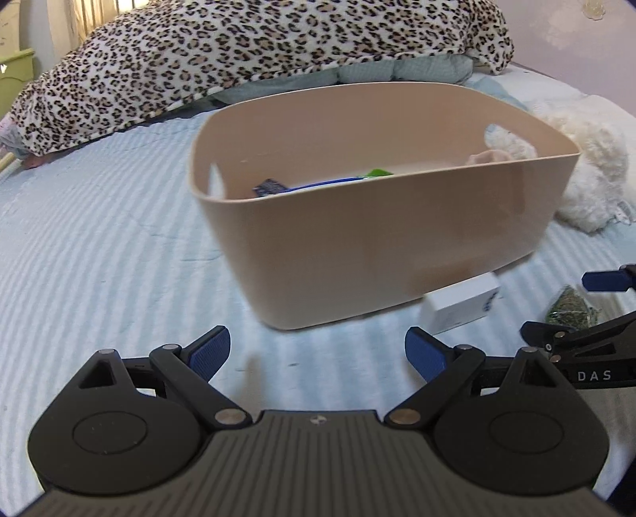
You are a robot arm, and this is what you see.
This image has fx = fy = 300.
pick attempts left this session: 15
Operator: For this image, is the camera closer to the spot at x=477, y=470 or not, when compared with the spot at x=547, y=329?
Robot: yes
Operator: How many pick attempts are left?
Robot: 15 pick attempts
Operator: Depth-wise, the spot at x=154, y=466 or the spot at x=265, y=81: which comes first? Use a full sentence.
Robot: Depth-wise, of the spot at x=154, y=466 and the spot at x=265, y=81, the nearer is the spot at x=154, y=466.
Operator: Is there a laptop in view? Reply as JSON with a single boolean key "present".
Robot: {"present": false}
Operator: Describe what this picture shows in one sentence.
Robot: A beige plastic bin sits on a bed with striped pale-blue bedding, with a leopard-print pillow behind it and black gripper jaws in the foreground.
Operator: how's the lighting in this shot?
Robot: The scene is brightly and fairly evenly lit.
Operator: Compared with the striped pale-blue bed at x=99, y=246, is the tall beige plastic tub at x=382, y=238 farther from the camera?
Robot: no
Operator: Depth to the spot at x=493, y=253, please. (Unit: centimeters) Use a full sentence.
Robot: Relative to the camera, the spot at x=493, y=253 sits at a depth of 19.1 cm.
